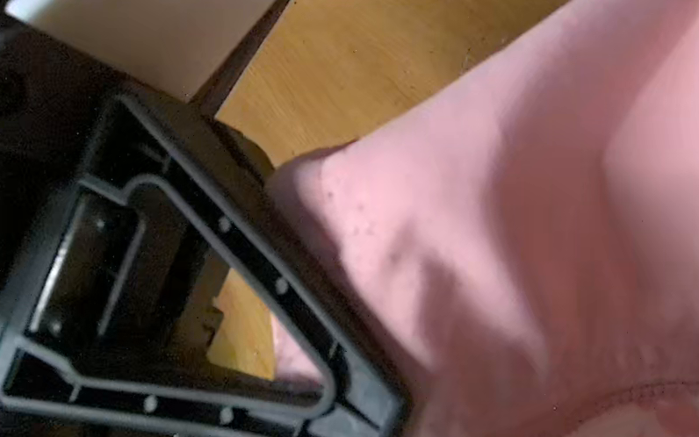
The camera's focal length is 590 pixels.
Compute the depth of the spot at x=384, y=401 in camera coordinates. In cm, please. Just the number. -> 9.9
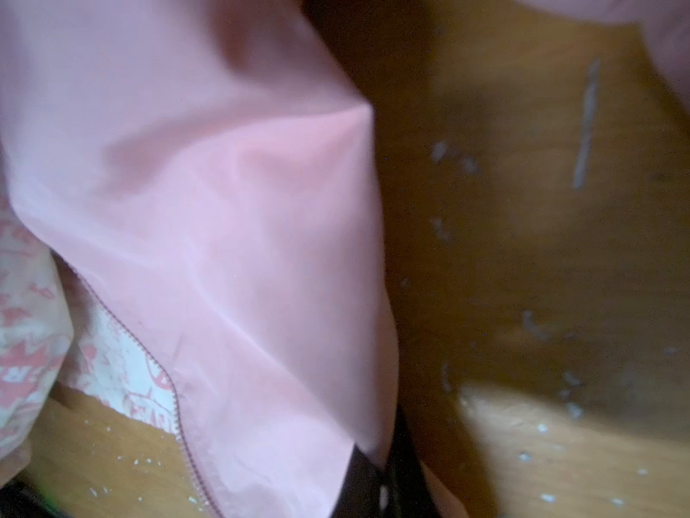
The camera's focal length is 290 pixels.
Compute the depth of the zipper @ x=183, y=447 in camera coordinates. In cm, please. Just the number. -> 20.5
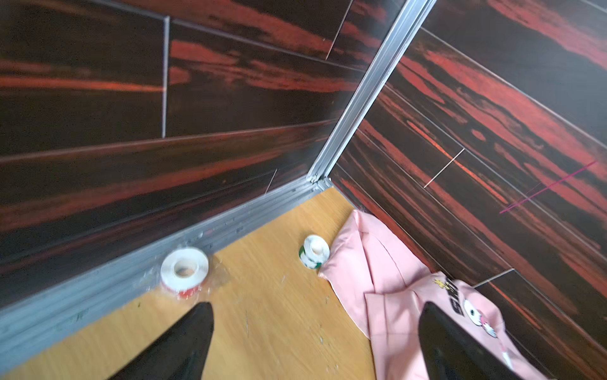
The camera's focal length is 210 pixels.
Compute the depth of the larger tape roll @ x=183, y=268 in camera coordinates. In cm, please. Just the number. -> 27.7
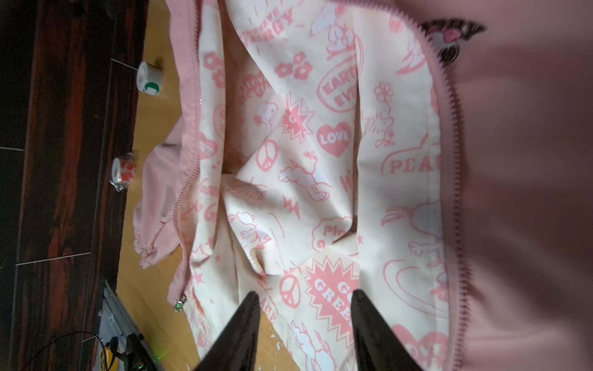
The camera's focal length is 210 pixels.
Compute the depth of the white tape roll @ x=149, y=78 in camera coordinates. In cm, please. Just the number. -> 40.4
